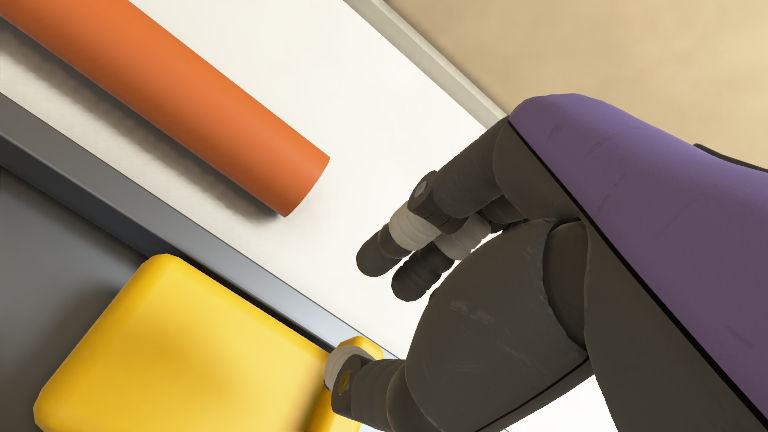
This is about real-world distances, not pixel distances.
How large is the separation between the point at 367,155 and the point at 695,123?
5.631 feet

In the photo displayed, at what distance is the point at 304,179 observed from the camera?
1.101ft

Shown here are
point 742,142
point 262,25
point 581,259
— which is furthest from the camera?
point 742,142

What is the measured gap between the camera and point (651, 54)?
1619mm

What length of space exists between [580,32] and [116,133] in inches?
64.76

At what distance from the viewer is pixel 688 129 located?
69.41 inches

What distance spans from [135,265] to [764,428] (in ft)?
0.969

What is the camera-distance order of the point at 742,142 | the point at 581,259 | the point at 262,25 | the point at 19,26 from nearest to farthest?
the point at 581,259 < the point at 19,26 < the point at 262,25 < the point at 742,142

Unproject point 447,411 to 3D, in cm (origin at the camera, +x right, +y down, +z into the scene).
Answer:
(1.2, 3.7, 9.5)

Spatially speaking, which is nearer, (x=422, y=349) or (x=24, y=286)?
(x=422, y=349)

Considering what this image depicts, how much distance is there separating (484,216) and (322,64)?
13.37 inches

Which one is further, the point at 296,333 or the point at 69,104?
the point at 69,104

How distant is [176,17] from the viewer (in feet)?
1.287

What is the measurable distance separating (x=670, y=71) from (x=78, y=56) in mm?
1793

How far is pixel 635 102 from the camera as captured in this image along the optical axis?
175.2 centimetres

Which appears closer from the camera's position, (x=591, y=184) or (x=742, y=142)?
(x=591, y=184)

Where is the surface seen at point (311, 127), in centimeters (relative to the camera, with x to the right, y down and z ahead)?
(-6.2, -7.6, 42.8)

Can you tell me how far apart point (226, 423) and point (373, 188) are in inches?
10.00

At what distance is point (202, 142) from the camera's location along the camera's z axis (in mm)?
322

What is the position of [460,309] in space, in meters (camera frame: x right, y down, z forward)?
(0.014, 0.017, 0.088)

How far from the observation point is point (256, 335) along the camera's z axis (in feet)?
0.822

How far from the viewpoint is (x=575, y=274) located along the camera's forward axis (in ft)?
0.254

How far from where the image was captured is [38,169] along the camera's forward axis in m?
0.254
